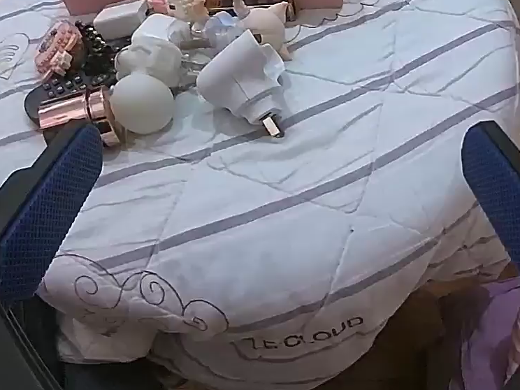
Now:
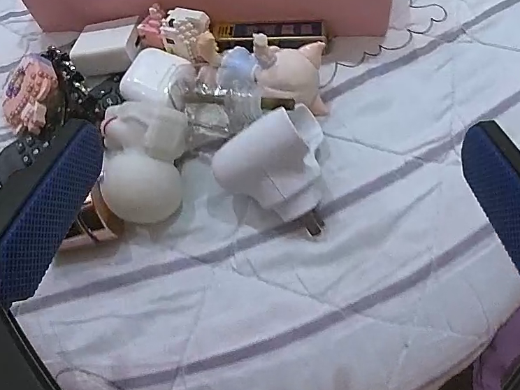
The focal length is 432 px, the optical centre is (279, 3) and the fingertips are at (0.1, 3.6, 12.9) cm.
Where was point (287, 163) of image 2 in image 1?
[251, 70]
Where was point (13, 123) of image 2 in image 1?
[43, 70]
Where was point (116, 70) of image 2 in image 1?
[128, 34]
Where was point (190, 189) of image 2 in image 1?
[180, 110]
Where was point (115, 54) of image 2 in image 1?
[129, 18]
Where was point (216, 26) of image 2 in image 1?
out of view
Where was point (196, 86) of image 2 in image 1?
[190, 34]
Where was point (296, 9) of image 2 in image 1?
out of view
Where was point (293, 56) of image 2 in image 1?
[264, 12]
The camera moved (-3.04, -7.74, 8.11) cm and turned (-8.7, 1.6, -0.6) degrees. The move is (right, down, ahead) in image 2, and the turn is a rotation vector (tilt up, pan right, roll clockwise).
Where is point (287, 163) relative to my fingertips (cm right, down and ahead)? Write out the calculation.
In image 1: (251, 70)
Lens distortion: small
Corrected for the turn = (251, 70) rotated by (8.7, -1.6, 0.6) degrees = (239, 4)
Shift in y = 4 - 163 = -159 px
Pixels from centre = 4 - 3 = 1 px
Depth = (focal length * move down - pixels from centre * move ahead) / shift = (432 * (-7.74) - 1 * 8.11) / (-159) = (-3343.68 - 8.11) / (-159) = -3351.79 / (-159) = 21.1 cm
Right of the camera: about 0.4 cm
Down from the camera: about 8.2 cm
Offset = (right, down, depth) - fingertips = (0.4, 8.2, 21.1) - (0.1, 3.6, 12.9) = (0.3, 4.6, 8.2) cm
Between the fingers? no
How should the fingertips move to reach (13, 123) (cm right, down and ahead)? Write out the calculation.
In image 1: (43, 70)
Lens distortion: too large to triangulate
Estimated depth: about 25.0 cm
Right of the camera: about -18.4 cm
Down from the camera: about 8.3 cm
Offset = (right, down, depth) - fingertips = (-18.4, 8.3, 25.0) - (0.1, 3.6, 12.9) = (-18.5, 4.7, 12.1) cm
Between the fingers? no
